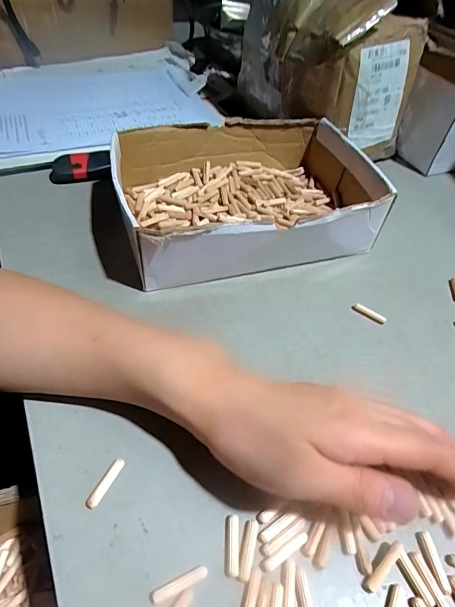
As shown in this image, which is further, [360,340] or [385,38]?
[385,38]

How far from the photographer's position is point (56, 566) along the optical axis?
0.668 feet

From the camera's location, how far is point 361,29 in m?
0.364

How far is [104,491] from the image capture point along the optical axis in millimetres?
225

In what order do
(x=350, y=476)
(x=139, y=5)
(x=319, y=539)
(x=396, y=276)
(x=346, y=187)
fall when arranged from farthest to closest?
(x=139, y=5), (x=346, y=187), (x=396, y=276), (x=319, y=539), (x=350, y=476)

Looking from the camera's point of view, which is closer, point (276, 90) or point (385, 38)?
point (385, 38)

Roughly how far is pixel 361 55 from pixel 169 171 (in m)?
0.222

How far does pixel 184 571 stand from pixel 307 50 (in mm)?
446

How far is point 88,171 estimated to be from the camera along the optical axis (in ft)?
1.369

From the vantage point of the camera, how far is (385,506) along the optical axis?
192mm

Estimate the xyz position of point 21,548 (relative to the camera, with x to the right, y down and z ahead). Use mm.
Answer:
(-167, 198, 312)

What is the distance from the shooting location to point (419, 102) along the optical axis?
1.556 feet

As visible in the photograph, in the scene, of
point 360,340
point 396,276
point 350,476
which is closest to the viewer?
point 350,476

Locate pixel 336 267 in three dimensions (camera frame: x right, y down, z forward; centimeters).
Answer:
(10.5, -3.4, 37.0)

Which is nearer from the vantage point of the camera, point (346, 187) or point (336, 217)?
point (336, 217)

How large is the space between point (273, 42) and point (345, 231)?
229 mm

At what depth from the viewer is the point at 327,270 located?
36.8cm

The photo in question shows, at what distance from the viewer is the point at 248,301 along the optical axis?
33.5cm

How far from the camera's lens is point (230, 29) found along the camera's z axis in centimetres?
58.5

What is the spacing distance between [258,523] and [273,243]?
0.664ft

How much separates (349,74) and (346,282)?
0.707 ft

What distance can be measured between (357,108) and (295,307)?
24.3cm

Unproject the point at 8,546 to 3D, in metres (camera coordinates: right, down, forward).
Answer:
(-0.178, 0.197, 0.314)
